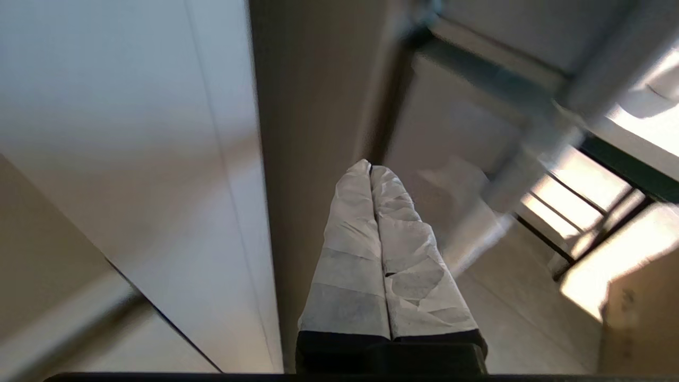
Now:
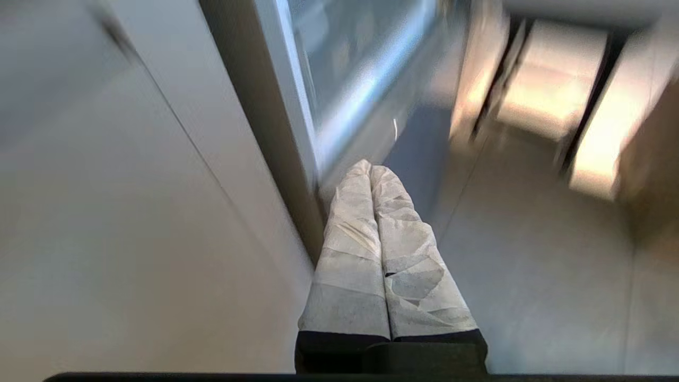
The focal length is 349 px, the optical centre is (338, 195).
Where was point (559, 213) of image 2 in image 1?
[545, 319]
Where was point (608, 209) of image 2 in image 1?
[593, 327]
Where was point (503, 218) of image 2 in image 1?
[489, 310]
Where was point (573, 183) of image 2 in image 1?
[564, 290]
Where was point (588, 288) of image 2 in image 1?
out of view
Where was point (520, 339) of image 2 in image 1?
out of view
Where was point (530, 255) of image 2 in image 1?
[506, 357]
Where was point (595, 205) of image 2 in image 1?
[581, 319]
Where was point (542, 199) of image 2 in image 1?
[531, 299]
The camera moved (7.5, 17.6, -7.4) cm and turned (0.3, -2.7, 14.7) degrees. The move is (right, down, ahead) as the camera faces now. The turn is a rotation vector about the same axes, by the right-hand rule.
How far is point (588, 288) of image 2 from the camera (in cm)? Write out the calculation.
Same point in image 1: out of view, so can't triangulate
Depth by eye ≈ 113.1 cm
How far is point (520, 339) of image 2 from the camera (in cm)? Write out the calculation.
Same point in image 1: out of view, so can't triangulate
Depth by eye ≈ 107.4 cm
